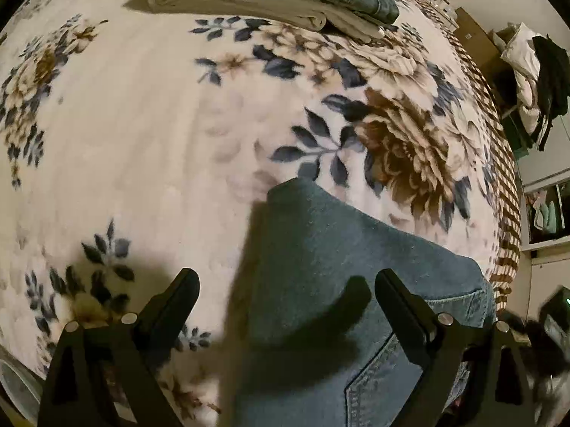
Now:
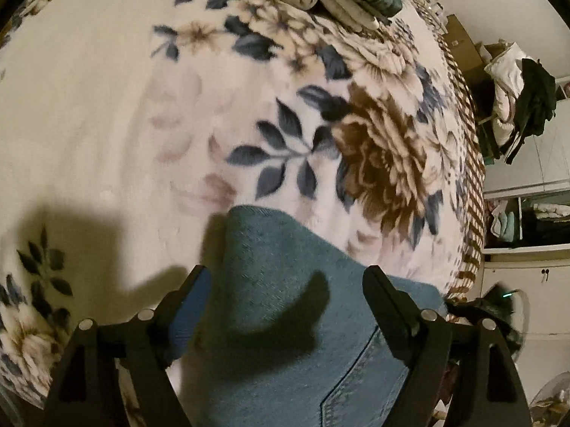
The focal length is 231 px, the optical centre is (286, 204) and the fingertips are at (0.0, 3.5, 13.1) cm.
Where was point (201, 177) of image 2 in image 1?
[250, 172]
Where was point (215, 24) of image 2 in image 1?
[245, 53]
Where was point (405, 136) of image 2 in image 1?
[424, 129]
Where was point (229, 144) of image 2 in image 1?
[271, 146]
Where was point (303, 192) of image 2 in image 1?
[337, 181]
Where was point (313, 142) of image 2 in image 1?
[340, 140]
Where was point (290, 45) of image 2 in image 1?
[309, 63]
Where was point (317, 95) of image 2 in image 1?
[339, 101]
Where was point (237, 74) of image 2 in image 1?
[270, 90]
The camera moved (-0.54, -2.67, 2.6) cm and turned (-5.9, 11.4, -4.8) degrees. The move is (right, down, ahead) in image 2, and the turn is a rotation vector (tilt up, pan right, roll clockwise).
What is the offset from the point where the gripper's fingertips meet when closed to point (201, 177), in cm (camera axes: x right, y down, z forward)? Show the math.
Same point in image 1: (250, 172)
Lens distortion: small
With the camera's turn undone = (250, 172) rotated by (5.9, -11.4, 4.8) degrees = (204, 140)
Parallax in y = 140 - 177 = -37 px
Pixels from centre = 140 - 204 = -64 px
Depth = (focal length * move down - pixels from centre * move ahead) / parallax = (231 * (-2.67) - (-64) * 2.6) / (-37) = (-616.77 - (-166.4)) / (-37) = -450.37 / (-37) = 12.2 cm
Right of the camera ≈ -4.8 cm
Down from the camera ≈ -1.5 cm
Offset = (right, down, depth) - fingertips = (-4.8, -1.5, 12.2) - (0.0, 3.5, 13.1) = (-4.8, -5.0, -0.9) cm
Would closing now pinch that exact spot? no
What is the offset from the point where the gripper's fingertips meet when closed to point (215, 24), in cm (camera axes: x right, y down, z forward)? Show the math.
Same point in image 1: (245, 53)
Lens distortion: too large to triangulate
Depth ≈ 12.5 cm
Right of the camera ≈ -5.3 cm
Down from the camera ≈ -13.3 cm
Offset = (right, down, depth) - fingertips = (-5.3, -13.3, 12.5) - (0.0, 3.5, 13.1) = (-5.3, -16.8, -0.6) cm
Would closing now pinch that exact spot? no
